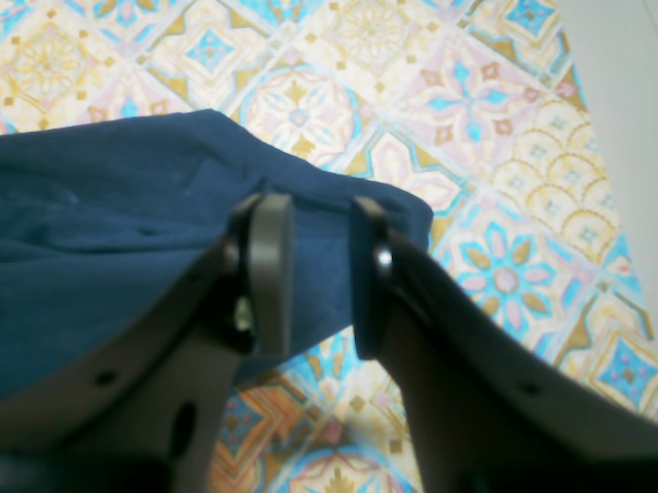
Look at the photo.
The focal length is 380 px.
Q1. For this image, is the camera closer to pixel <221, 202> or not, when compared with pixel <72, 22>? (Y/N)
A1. Y

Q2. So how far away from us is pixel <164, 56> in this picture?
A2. 27.6 centimeters

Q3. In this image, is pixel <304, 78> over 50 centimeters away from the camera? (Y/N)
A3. N

